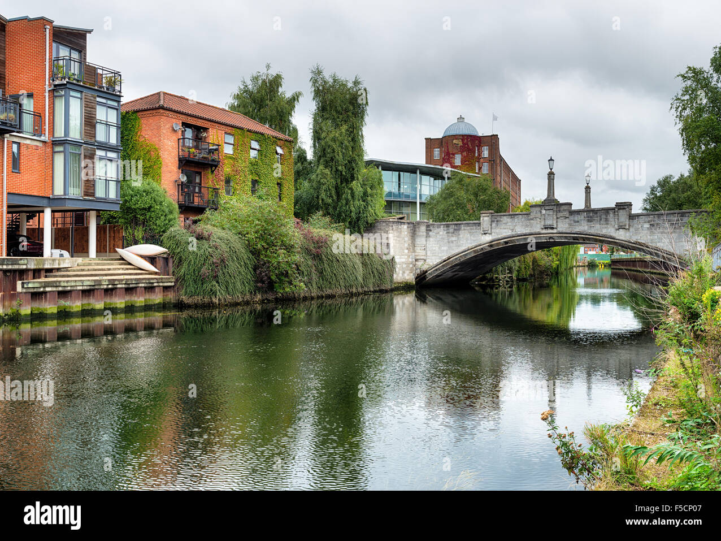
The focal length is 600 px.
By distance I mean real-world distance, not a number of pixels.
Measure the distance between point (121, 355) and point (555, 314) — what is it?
17.2 m

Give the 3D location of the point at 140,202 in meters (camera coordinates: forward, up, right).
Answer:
(27.43, 3.10, -10.06)

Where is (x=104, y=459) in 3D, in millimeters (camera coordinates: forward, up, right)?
(6511, -2047, -2774)

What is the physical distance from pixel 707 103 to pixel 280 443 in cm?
2709

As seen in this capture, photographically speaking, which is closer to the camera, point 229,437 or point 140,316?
point 229,437

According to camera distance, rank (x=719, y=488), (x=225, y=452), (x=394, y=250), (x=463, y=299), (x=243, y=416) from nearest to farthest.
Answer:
1. (x=719, y=488)
2. (x=225, y=452)
3. (x=243, y=416)
4. (x=463, y=299)
5. (x=394, y=250)

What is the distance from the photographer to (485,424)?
8064mm

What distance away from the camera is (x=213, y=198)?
3481 centimetres

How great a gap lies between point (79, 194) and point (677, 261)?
2345 centimetres

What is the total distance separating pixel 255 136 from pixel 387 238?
422 inches

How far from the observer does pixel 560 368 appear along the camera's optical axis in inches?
484

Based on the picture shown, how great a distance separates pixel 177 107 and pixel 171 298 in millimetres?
14033

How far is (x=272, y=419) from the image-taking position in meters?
8.19

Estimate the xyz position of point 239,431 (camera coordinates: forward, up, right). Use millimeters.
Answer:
(7619, -2046, -1533)

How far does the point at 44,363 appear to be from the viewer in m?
12.0

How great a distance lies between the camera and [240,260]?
25.2m

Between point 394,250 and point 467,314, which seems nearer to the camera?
point 467,314

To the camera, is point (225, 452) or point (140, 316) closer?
point (225, 452)

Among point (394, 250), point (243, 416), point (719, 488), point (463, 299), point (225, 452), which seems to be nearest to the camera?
point (719, 488)

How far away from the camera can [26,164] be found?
78.2 feet

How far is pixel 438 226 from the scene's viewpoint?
40.3 meters

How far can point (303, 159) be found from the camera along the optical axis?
48267 millimetres

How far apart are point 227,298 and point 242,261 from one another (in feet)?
5.98
